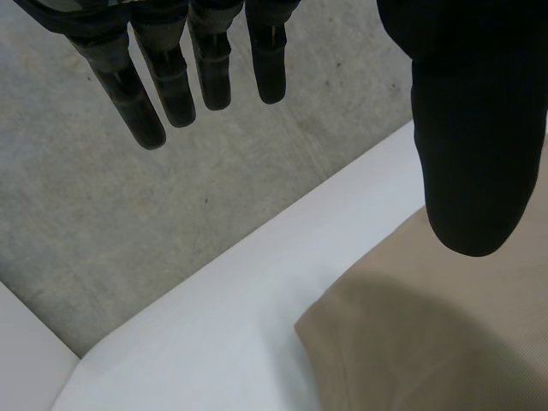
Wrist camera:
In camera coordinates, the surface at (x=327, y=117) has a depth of 0.64 m.
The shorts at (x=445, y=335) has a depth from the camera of 0.19 m.
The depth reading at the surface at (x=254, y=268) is 0.48 m.
